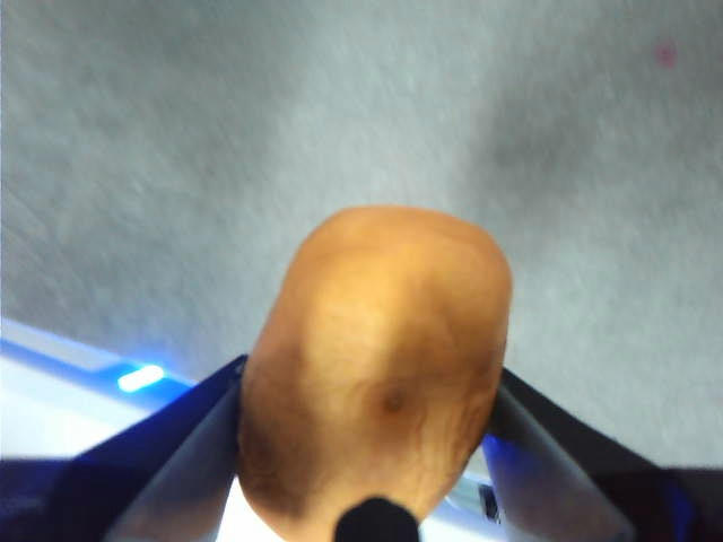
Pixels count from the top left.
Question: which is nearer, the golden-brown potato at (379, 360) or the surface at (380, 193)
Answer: That's the golden-brown potato at (379, 360).

